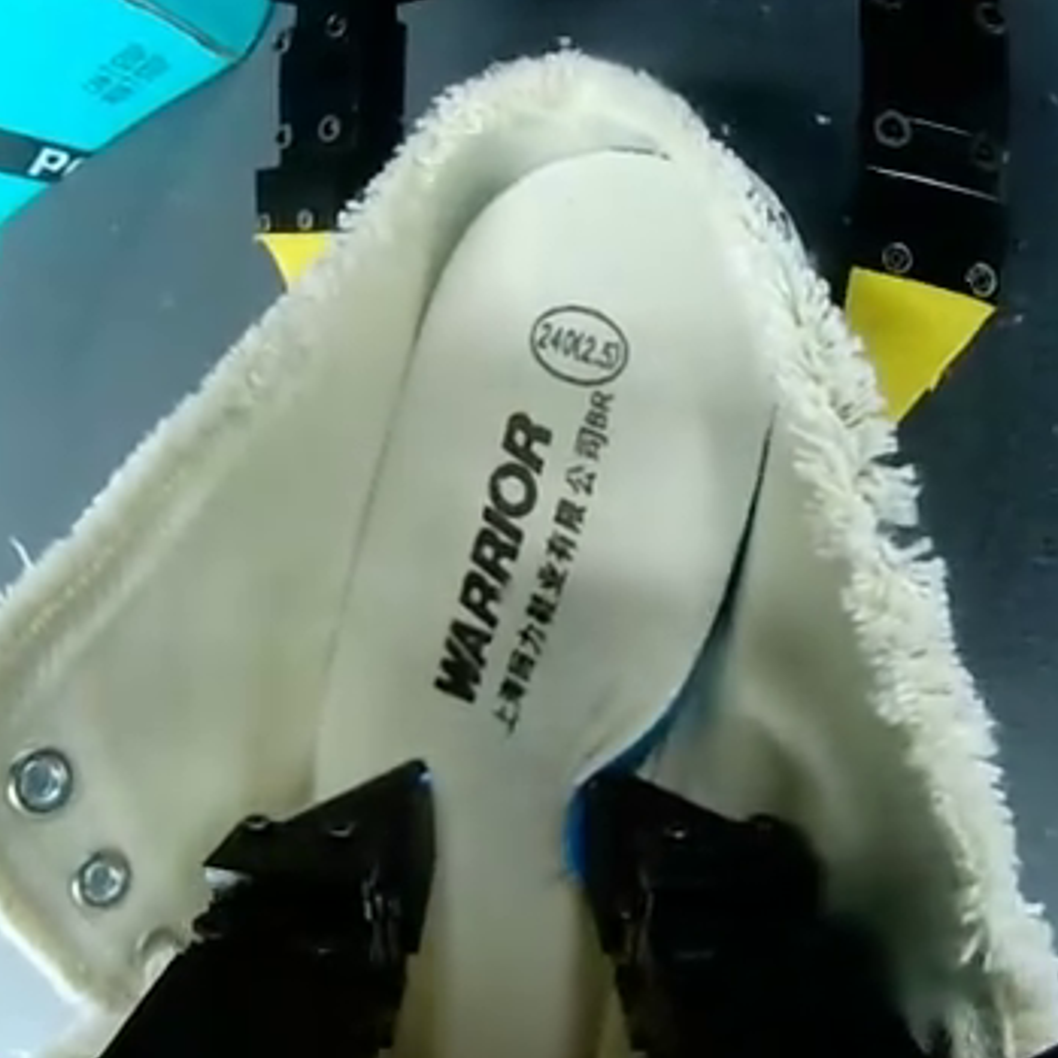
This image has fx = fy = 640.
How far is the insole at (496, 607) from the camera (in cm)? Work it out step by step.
Actual size ≈ 5.6 cm
Endpoints: (356, 567), (697, 666)
Apparent size = √((697 - 356)² + (666 - 567)²) = 355 px
Distance from the camera = focal length × actual size / apparent size = 640 × 5.6 / 355 = 10.1 cm
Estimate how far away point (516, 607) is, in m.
0.099
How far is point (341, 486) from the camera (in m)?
0.097
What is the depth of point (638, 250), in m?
0.088
